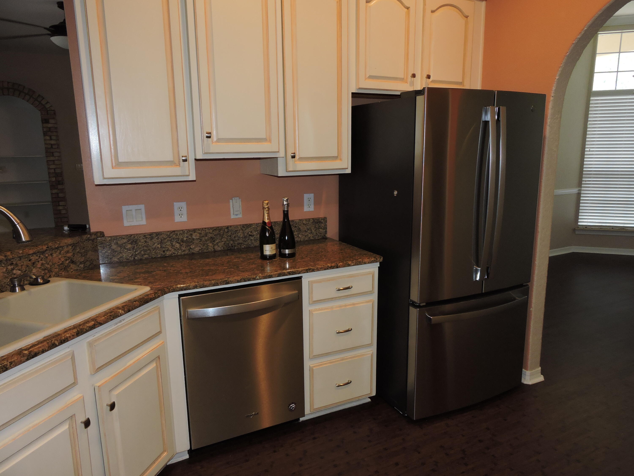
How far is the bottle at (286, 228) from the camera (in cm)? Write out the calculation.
Edge pixels: (286, 197), (286, 258)
Real size parallel to the image plane ~ 33.5 cm
Size in the image = 258 - 197 = 61 px
Focal length ~ 440 px
Depth = focal length * real size / size in the image = 440 * 33.5 / 61 = 241.6 cm
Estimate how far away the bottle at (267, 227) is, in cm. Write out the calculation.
Edge pixels: (264, 200), (269, 259)
Real size parallel to the image plane ~ 32.4 cm
Size in the image = sqrt((269 - 264)**2 + (259 - 200)**2) = 59 px
Depth = focal length * real size / size in the image = 440 * 32.4 / 59 = 241.6 cm
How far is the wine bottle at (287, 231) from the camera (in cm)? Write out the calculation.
Edge pixels: (282, 197), (288, 258)
Real size parallel to the image plane ~ 33.3 cm
Size in the image = sqrt((288 - 282)**2 + (258 - 197)**2) = 61 px
Depth = focal length * real size / size in the image = 440 * 33.3 / 61 = 240.2 cm
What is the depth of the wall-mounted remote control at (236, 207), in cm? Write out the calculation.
Edge pixels: (234, 197), (236, 217)
Real size parallel to the image plane ~ 12.5 cm
Size in the image = sqrt((236 - 234)**2 + (217 - 197)**2) = 20 px
Depth = focal length * real size / size in the image = 440 * 12.5 / 20 = 275.0 cm
